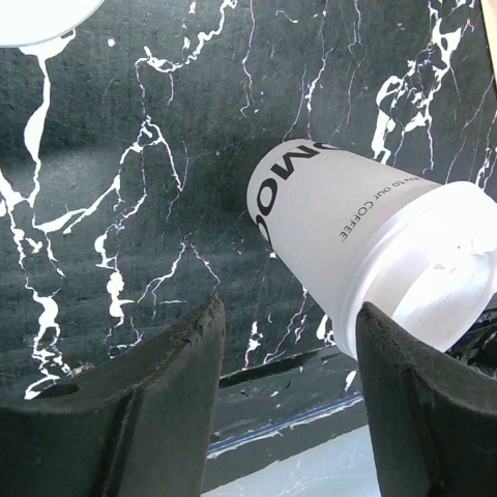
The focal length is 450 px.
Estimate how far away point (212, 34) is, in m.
0.200
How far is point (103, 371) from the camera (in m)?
0.085
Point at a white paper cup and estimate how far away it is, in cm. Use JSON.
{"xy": [386, 238], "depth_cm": 16.2}
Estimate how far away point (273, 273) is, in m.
0.297
